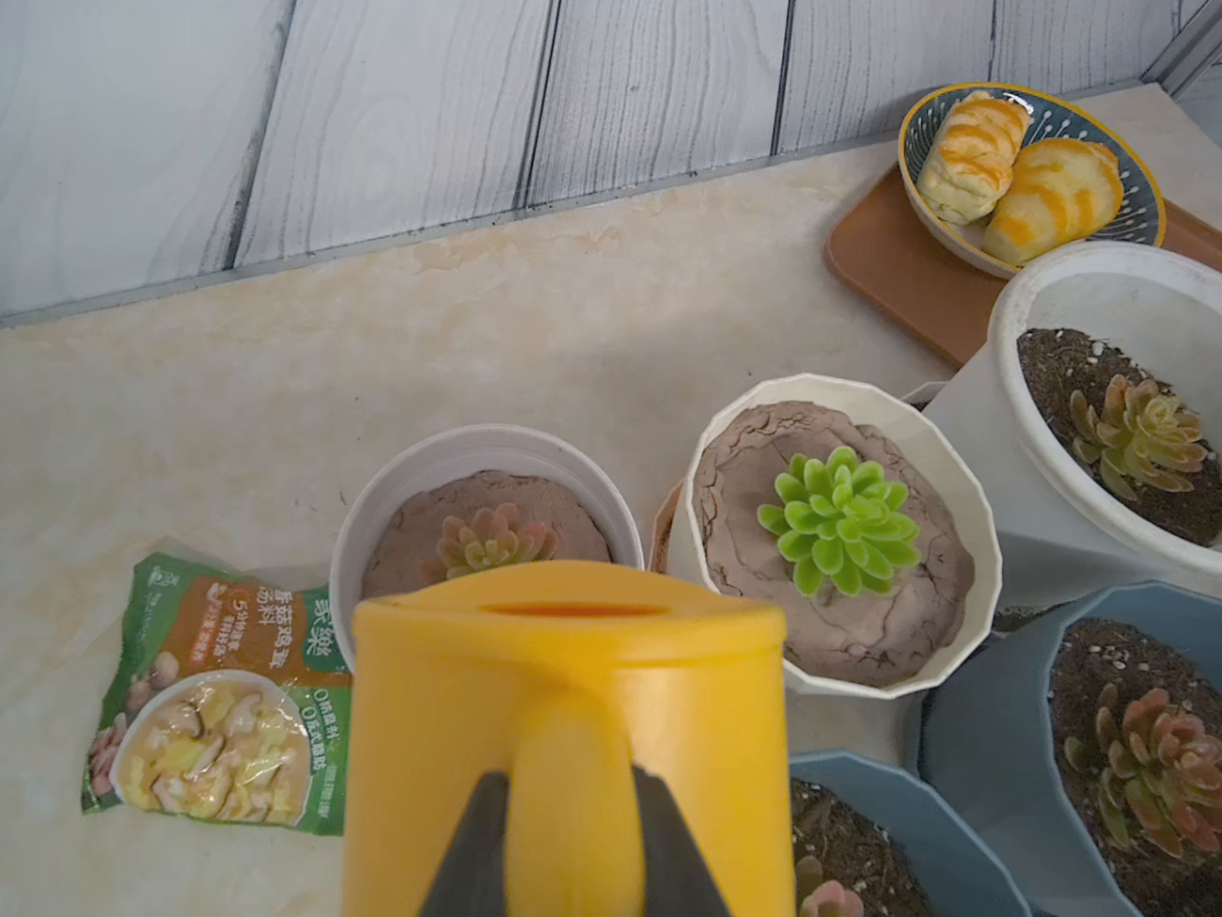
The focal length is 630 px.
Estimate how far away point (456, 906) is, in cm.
6.2
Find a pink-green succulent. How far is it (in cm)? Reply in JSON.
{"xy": [486, 539], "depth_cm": 27.6}
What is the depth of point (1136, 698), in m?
0.282
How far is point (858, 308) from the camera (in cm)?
48.4
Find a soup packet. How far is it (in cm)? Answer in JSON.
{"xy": [216, 704], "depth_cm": 33.0}
